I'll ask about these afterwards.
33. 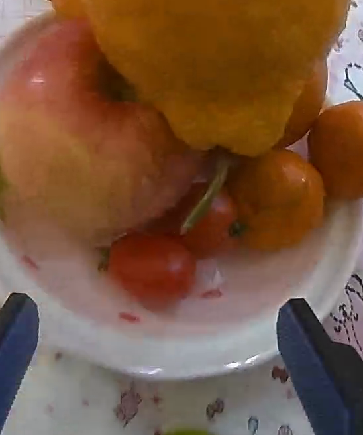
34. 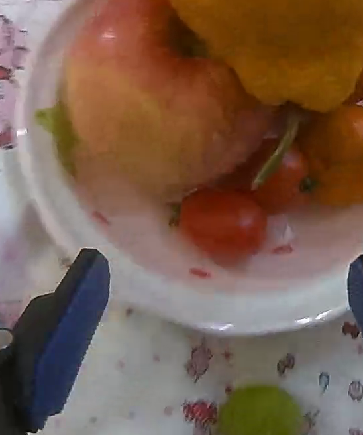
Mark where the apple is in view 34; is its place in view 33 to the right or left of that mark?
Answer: Left
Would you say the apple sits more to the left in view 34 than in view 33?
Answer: No
